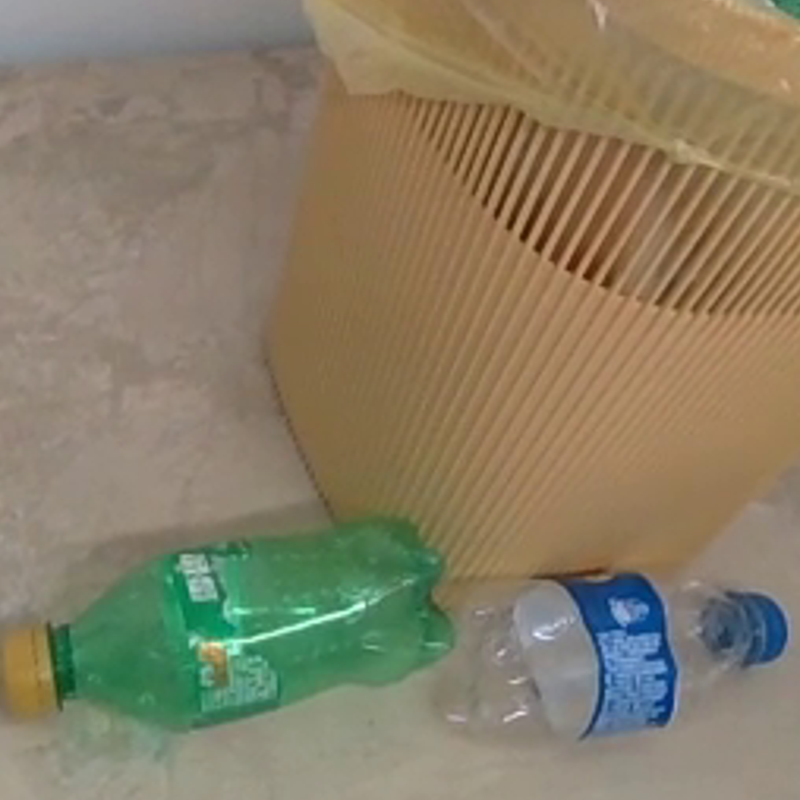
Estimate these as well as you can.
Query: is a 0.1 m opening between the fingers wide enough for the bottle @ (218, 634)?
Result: Yes.
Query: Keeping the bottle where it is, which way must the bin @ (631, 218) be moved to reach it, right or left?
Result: left
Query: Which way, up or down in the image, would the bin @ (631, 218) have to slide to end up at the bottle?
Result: down
